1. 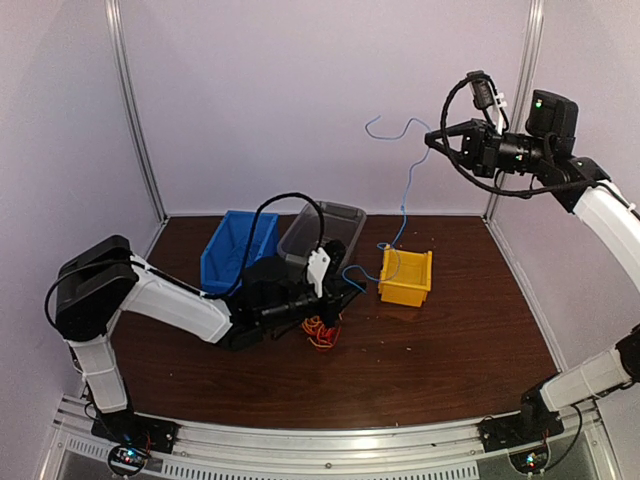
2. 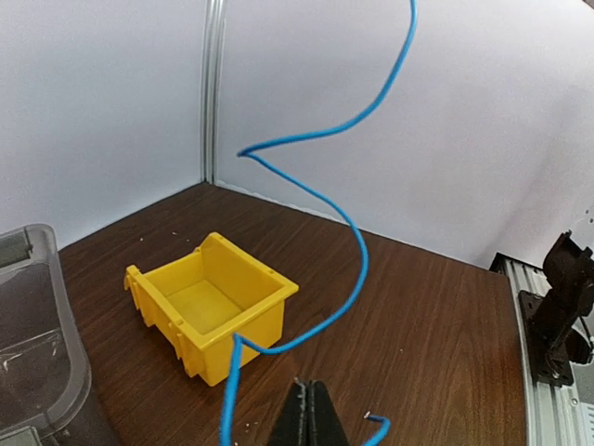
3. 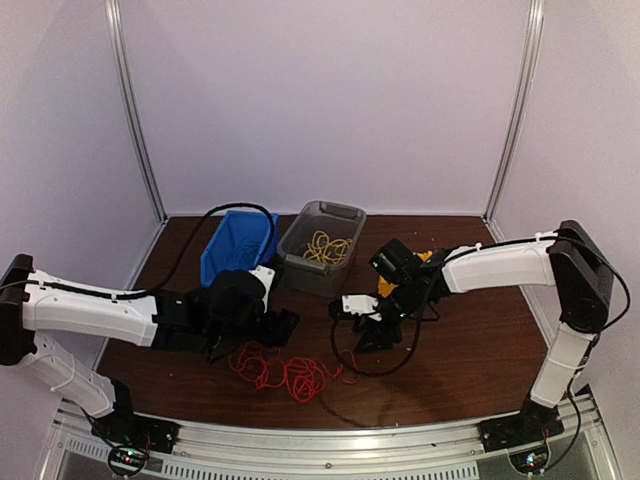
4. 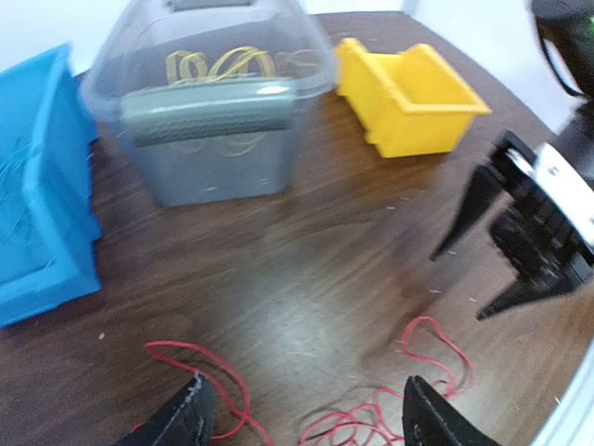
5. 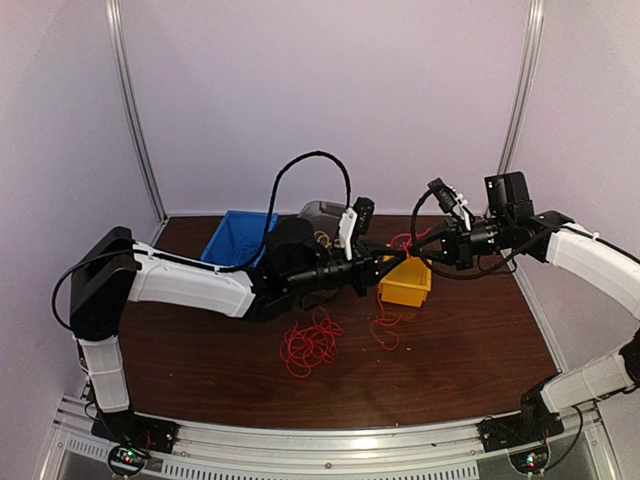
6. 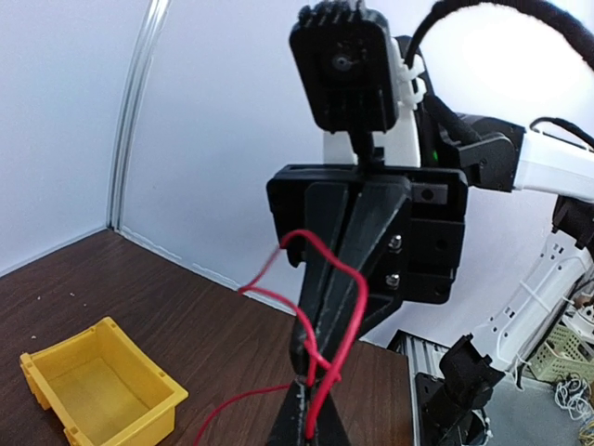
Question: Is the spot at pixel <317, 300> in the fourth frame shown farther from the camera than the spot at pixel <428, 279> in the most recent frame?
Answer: Yes

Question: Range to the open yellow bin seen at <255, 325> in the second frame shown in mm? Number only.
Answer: 283

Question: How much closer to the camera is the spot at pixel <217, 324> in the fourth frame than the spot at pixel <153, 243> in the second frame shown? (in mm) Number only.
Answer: 252

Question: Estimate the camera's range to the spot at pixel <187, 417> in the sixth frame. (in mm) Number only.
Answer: 309

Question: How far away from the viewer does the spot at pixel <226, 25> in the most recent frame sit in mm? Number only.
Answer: 503

